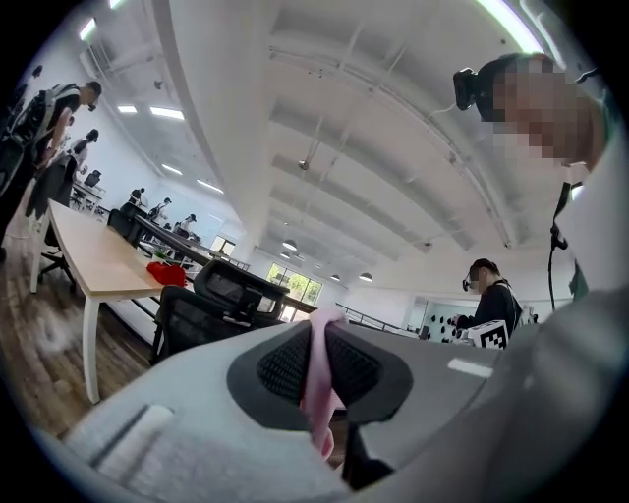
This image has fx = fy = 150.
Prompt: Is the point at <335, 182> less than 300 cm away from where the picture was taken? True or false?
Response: false

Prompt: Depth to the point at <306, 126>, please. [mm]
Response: 2314

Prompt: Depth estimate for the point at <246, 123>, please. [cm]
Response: 182.3

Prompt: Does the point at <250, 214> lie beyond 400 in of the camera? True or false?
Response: false

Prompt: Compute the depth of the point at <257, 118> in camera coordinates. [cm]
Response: 197.5

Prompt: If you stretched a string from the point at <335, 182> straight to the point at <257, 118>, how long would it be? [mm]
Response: 2428

